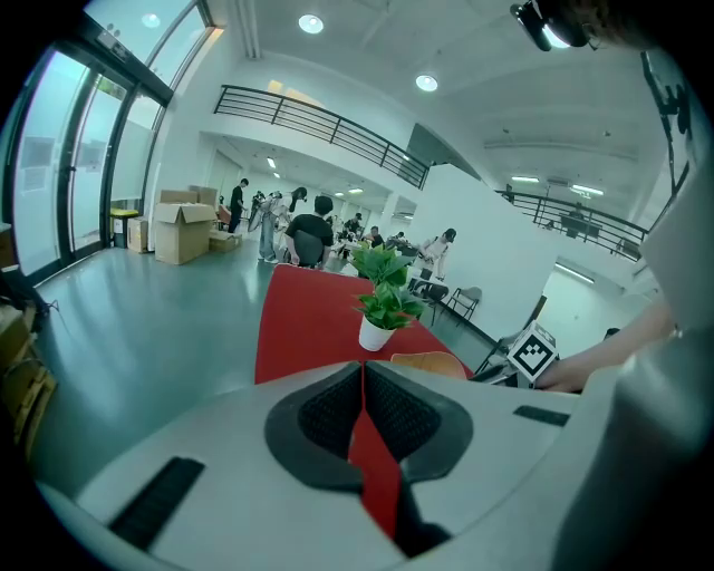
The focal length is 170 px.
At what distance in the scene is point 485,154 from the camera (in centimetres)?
416.2

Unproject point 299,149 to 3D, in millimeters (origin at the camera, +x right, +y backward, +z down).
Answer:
(-1315, -3071, -2943)

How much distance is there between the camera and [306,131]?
2.972m

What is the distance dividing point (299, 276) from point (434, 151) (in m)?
5.863

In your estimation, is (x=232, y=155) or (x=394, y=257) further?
(x=232, y=155)

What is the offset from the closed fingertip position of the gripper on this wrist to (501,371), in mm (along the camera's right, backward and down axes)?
(276, -143, 126)

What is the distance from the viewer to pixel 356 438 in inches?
9.51

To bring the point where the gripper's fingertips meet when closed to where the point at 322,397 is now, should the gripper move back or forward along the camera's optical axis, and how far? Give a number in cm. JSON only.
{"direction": "back", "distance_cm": 4.1}

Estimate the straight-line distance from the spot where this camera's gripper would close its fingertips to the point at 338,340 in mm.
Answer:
406

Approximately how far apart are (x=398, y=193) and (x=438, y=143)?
7.713 ft

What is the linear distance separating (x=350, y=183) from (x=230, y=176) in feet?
12.121

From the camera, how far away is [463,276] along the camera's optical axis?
321.9cm

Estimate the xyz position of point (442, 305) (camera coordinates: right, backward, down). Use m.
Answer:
(1.877, -3.552, 0.514)

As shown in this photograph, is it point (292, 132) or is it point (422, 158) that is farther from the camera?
point (422, 158)

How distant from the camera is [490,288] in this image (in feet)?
9.085

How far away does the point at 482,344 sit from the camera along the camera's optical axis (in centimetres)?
260.5

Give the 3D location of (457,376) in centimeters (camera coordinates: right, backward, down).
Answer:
(26.9, -38.6, 25.7)

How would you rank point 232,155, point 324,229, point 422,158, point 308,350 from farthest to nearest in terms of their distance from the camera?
1. point 422,158
2. point 232,155
3. point 324,229
4. point 308,350

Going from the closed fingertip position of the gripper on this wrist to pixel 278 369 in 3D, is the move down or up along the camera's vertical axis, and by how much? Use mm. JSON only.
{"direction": "down", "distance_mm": 141}

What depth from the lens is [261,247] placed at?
257.3 centimetres

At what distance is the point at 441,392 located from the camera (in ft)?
0.217

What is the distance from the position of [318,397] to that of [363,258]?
0.433m

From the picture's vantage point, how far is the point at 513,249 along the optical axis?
2.435 meters

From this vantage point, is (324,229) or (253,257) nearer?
(324,229)

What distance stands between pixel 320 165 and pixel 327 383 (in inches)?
187.02

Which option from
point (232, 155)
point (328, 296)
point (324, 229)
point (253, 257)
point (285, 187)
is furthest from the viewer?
point (285, 187)

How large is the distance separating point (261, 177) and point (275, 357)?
20.458 feet
